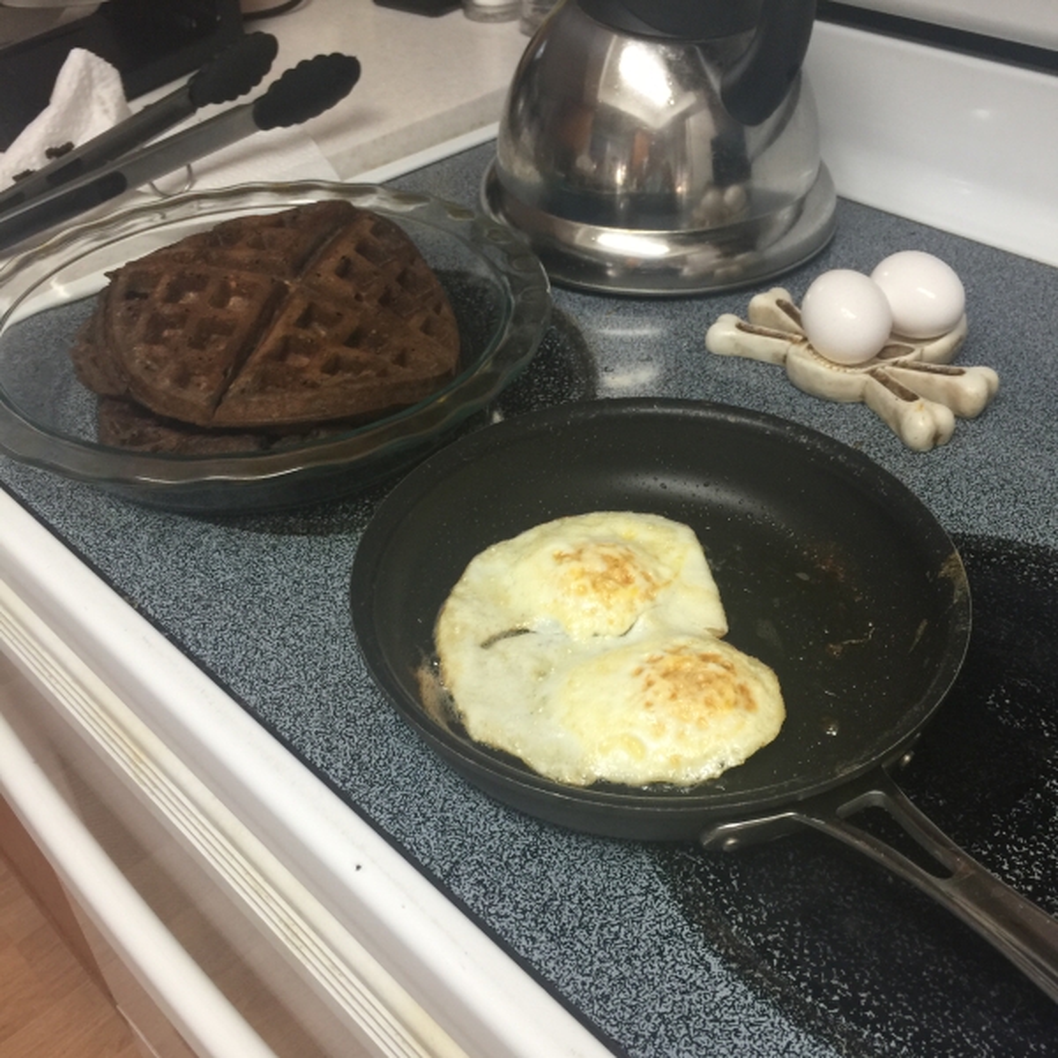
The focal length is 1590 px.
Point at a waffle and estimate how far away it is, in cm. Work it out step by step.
Pixel: (274, 323)
Edges: (76, 344), (450, 309)
Apparent size = sqrt((450 - 76)^2 + (344 - 309)^2) = 376 px
Physical size ≈ 17.4 cm
Depth = focal length * physical size / apparent size = 1590 * 17.4 / 376 = 73.6 cm
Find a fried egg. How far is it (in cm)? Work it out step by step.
Pixel: (605, 656)
Edges: (450, 596), (778, 723)
Apparent size = sqrt((778 - 450)^2 + (723 - 596)^2) = 352 px
Physical size ≈ 13.8 cm
Depth = focal length * physical size / apparent size = 1590 * 13.8 / 352 = 62.3 cm
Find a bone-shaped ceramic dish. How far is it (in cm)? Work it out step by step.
Pixel: (871, 383)
Edges: (713, 327), (984, 408)
Apparent size = sqrt((984 - 713)^2 + (408 - 327)^2) = 283 px
Physical size ≈ 13.7 cm
Depth = focal length * physical size / apparent size = 1590 * 13.7 / 283 = 77.0 cm
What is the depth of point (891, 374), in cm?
76.3
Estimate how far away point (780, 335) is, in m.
0.79
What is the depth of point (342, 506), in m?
0.72
